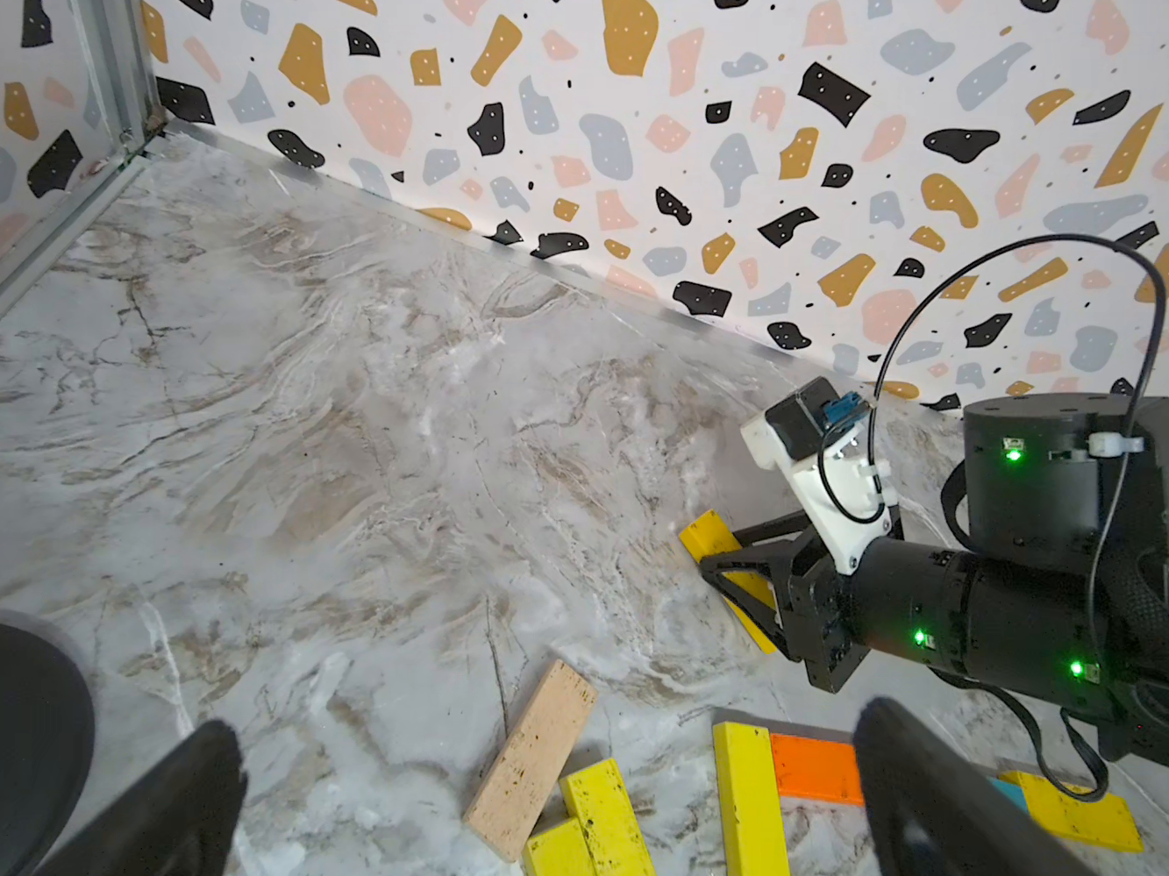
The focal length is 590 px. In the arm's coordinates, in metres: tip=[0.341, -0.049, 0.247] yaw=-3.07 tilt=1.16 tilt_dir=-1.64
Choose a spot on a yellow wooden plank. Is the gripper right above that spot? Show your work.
Yellow wooden plank: at (750, 803)
Spot straight below the gripper: (365, 851)
Gap right in the image ≈ 0.200 m
Gap up in the image ≈ 0.024 m
Image right, in the arm's axes = (cos(yaw), sin(yaw)) = (cos(-3.07), sin(-3.07)) = (-0.997, -0.072)
Image up, in the arm's axes = (-sin(yaw), cos(yaw)) = (0.072, -0.997)
Move = gap right × image right + gap up × image up = 0.200 × (-0.997, -0.072) + 0.024 × (0.072, -0.997) = (-0.198, -0.038) m
Target = tip + move = (0.341, -0.049) + (-0.198, -0.038) = (0.143, -0.087) m
Distance to move = √((-0.198)² + (-0.038)²) = 0.202 m
Lined up (within 0.02 m)? 0.202 ≥ 0.02, so no
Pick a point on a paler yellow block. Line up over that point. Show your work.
Paler yellow block: at (557, 855)
Spot straight below the gripper: (365, 851)
Gap right in the image ≈ 0.089 m
Gap up in the image ≈ 0.000 m
Image right, in the arm's axes = (cos(yaw), sin(yaw)) = (cos(-3.07), sin(-3.07)) = (-0.997, -0.072)
Image up, in the arm's axes = (-sin(yaw), cos(yaw)) = (0.072, -0.997)
Move = gap right × image right + gap up × image up = 0.089 × (-0.997, -0.072) + 0.000 × (0.072, -0.997) = (-0.089, -0.006) m
Target = tip + move = (0.341, -0.049) + (-0.089, -0.006) = (0.252, -0.055) m
Distance to move = √((-0.089)² + (-0.006)²) = 0.089 m
Lined up already (within 0.02 m)? 0.089 ≥ 0.02, so no
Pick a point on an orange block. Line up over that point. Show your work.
Orange block: at (814, 764)
Spot straight below the gripper: (365, 851)
Gap right in the image ≈ 0.249 m
Gap up in the image ≈ 0.043 m
Image right, in the arm's axes = (cos(yaw), sin(yaw)) = (cos(-3.07), sin(-3.07)) = (-0.997, -0.072)
Image up, in the arm's axes = (-sin(yaw), cos(yaw)) = (0.072, -0.997)
Move = gap right × image right + gap up × image up = 0.249 × (-0.997, -0.072) + 0.043 × (0.072, -0.997) = (-0.245, -0.061) m
Target = tip + move = (0.341, -0.049) + (-0.245, -0.061) = (0.096, -0.110) m
Distance to move = √((-0.245)² + (-0.061)²) = 0.252 m
Lined up already (within 0.02 m)? 0.252 ≥ 0.02, so no
